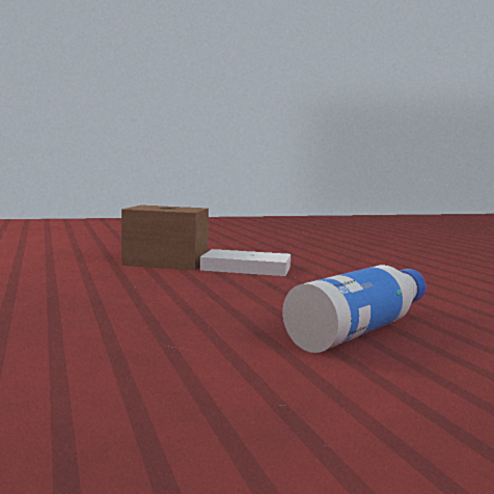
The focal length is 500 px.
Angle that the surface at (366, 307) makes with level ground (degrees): 76
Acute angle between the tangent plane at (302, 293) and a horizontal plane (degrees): 90
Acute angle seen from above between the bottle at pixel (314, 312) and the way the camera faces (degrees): 44
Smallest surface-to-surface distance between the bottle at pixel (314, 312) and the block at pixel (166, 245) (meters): 0.224
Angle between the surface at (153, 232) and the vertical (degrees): 0
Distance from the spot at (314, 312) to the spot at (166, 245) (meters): 0.293
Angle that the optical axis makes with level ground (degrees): 10
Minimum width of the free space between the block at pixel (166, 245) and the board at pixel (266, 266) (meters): 0.005
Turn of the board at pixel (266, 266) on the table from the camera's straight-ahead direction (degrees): 80
